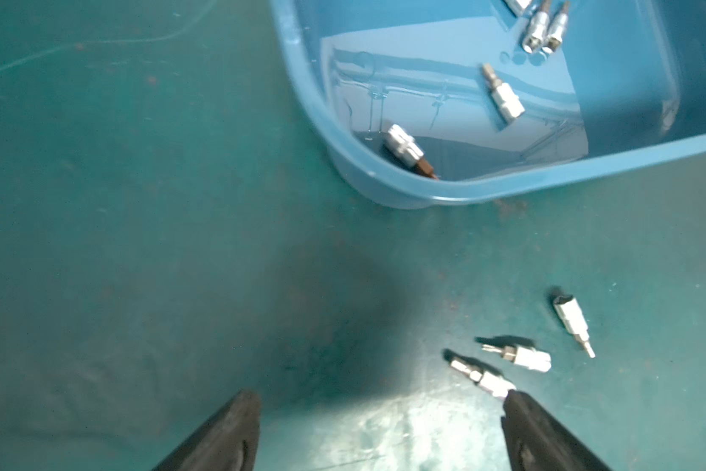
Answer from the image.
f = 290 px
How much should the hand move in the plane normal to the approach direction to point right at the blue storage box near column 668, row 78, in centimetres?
Right 17.6 cm and up 9.7 cm
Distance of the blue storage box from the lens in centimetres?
~17.5 cm
